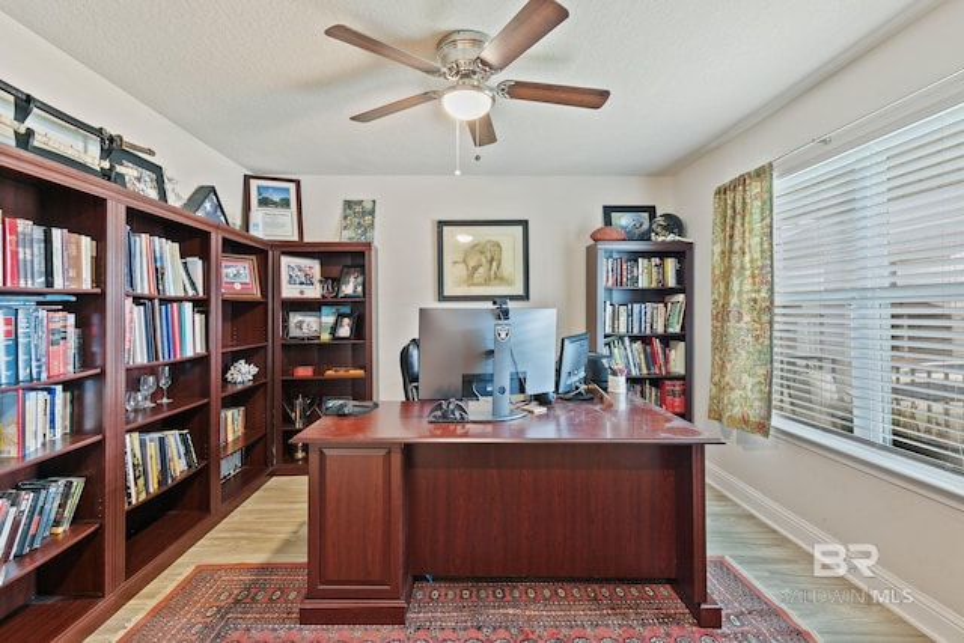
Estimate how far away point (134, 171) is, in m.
2.357
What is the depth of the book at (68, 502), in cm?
181.5
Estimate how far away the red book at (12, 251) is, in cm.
161.2
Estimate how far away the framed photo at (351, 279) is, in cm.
365.0
